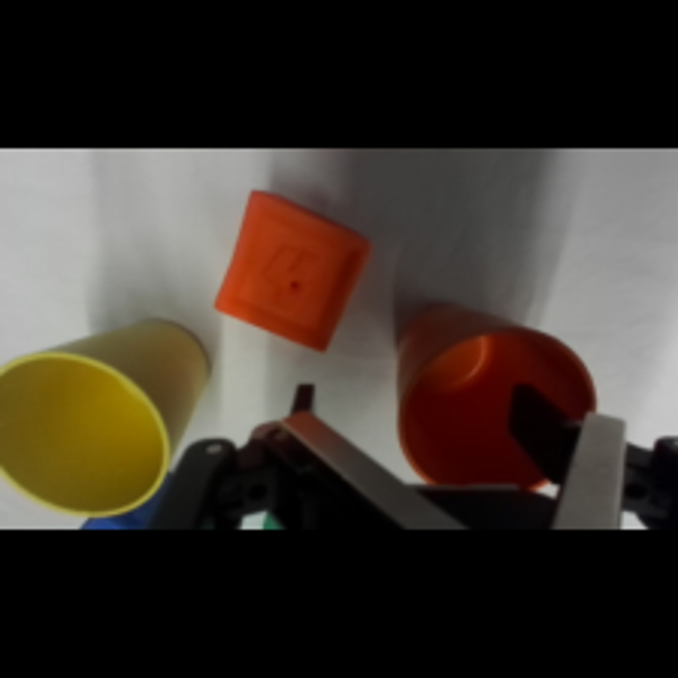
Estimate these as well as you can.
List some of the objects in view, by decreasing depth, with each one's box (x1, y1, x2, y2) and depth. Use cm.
red cup: [400, 306, 596, 490]; 22.4 cm
yellow cup: [0, 321, 209, 518]; 19.9 cm
orange block: [215, 191, 372, 351]; 16.0 cm

